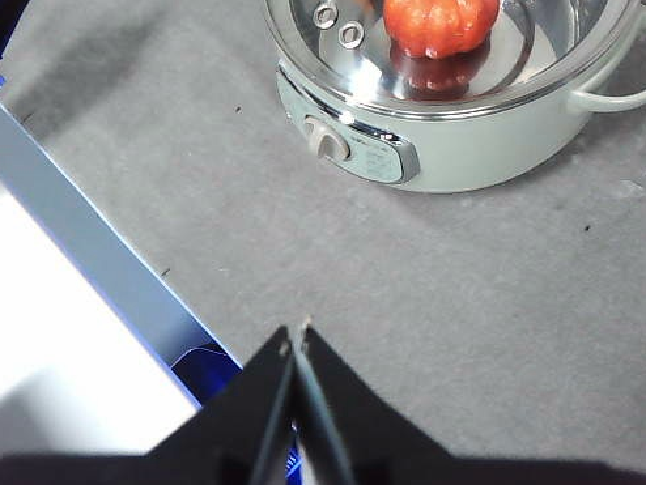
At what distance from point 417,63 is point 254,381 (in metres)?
0.40

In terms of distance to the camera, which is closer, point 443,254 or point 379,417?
point 379,417

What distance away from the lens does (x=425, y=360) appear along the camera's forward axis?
437mm

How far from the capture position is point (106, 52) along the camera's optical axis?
1.862 ft

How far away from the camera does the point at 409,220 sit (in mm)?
470

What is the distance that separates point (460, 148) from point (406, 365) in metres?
0.17

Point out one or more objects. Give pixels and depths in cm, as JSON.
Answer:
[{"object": "pumpkin", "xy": [440, 4], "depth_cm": 40.3}]

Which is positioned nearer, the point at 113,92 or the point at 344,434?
the point at 344,434

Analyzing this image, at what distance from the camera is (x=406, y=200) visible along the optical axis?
47.5cm

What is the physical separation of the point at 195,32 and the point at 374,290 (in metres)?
0.31

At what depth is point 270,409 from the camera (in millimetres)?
92

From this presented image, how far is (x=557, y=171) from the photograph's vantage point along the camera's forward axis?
460 mm

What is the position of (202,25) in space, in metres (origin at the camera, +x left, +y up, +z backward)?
(0.116, 0.209, -0.559)

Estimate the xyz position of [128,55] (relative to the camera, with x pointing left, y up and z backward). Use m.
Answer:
(0.189, 0.182, -0.562)

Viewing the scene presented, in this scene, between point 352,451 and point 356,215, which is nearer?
point 352,451

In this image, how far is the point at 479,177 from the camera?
16.42 inches

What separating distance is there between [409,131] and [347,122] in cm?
4.0

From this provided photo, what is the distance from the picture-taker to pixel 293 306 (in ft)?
1.52
